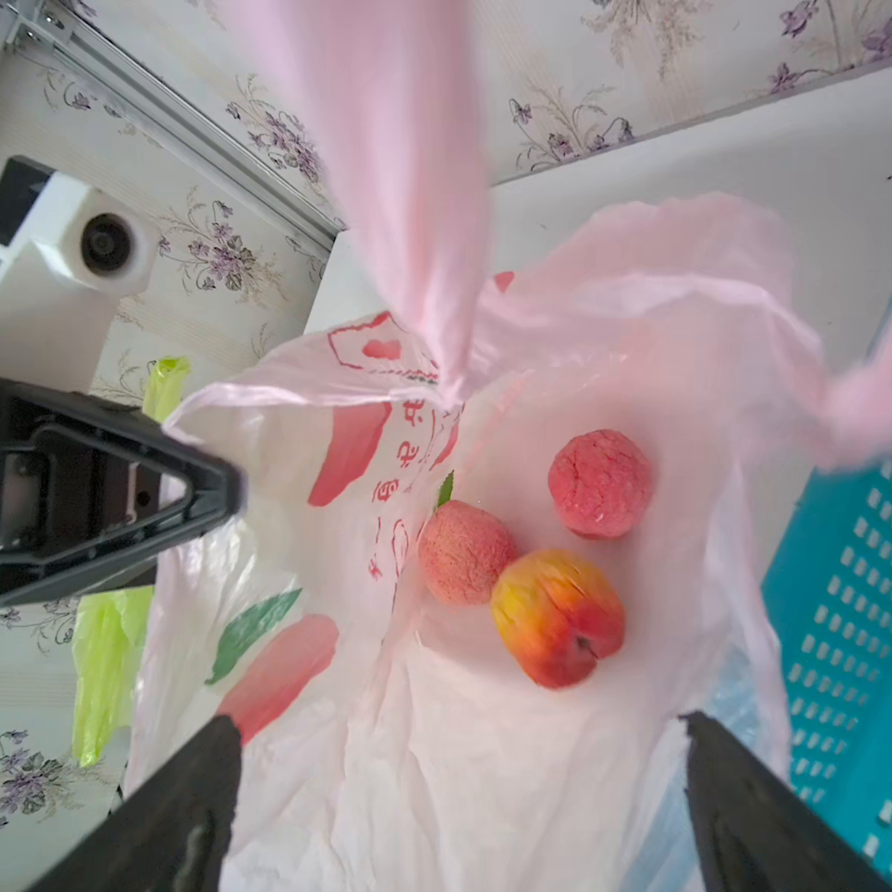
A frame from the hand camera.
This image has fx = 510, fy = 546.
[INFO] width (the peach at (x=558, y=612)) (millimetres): 63
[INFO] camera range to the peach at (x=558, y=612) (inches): 10.5
